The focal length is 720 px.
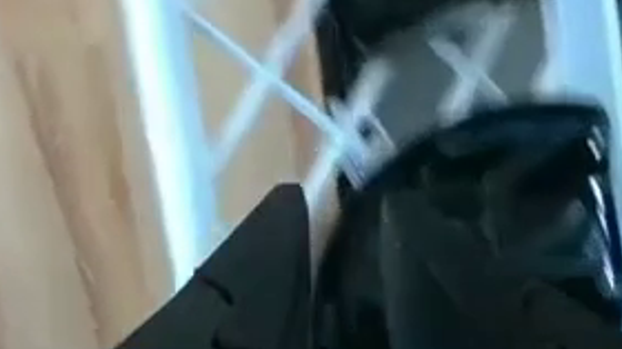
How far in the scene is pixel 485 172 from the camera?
0.16 meters

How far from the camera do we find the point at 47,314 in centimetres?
27.8

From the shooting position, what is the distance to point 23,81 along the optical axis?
0.26 meters

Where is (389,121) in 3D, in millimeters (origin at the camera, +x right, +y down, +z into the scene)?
(17, -12, 157)

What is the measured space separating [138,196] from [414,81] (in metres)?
0.16

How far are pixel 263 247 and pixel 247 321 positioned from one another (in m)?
0.02

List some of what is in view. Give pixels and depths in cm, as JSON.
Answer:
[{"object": "glossy black mini plate", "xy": [494, 212], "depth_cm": 16.3}]

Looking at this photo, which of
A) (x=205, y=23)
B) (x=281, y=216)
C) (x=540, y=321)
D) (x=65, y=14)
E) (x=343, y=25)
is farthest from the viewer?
(x=205, y=23)

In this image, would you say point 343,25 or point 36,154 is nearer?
point 343,25

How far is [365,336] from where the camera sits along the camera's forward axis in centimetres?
15.1

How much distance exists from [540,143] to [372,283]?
0.05m

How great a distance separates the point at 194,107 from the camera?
0.469 ft

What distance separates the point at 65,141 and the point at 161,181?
0.15m

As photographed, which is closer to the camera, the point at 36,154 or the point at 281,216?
the point at 281,216

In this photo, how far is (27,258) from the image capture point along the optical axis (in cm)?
27.1

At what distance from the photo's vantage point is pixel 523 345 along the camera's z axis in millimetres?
65

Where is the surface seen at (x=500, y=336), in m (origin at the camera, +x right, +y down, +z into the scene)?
(0.017, 0.014, 0.067)

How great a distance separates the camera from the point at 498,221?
0.16 metres
